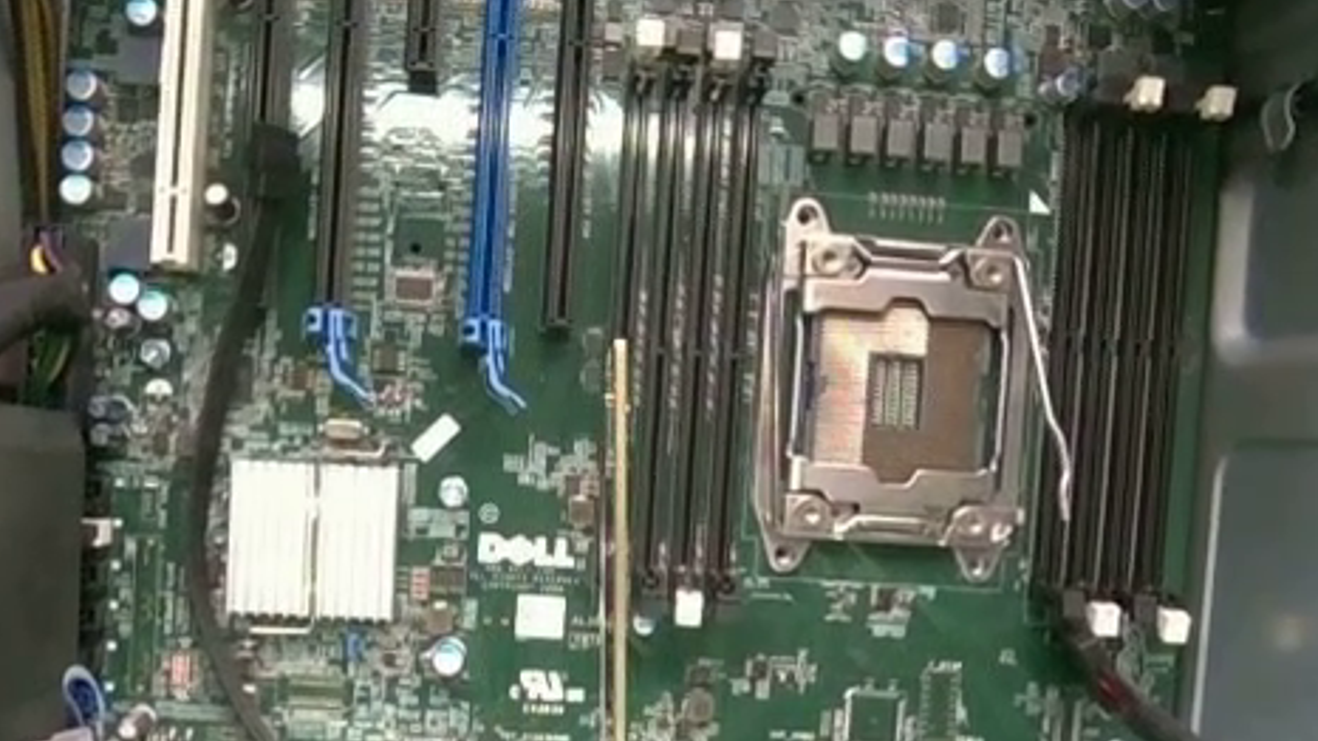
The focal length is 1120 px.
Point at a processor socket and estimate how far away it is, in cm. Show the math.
Location: (889, 419)
Opposite edges: (886, 540), (899, 241)
Apparent size = sqrt((899 - 886)^2 + (540 - 241)^2) = 299 px
Physical size ≈ 8.3 cm
Depth = focal length * physical size / apparent size = 1120 * 8.3 / 299 = 31.1 cm
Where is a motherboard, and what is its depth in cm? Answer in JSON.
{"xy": [697, 171], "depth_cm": 30.4}
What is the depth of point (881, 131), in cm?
30.7
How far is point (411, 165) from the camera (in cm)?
30.2
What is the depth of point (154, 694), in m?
0.30
